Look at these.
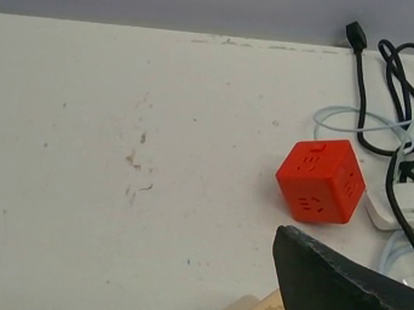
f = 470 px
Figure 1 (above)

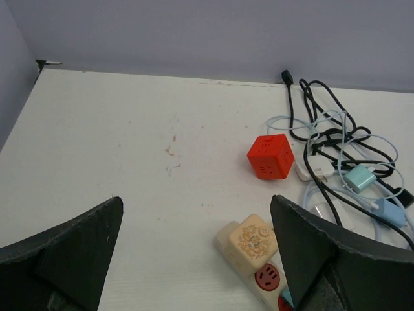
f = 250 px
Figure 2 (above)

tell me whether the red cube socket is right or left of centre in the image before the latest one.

Right

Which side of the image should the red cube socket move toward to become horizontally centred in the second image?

Left

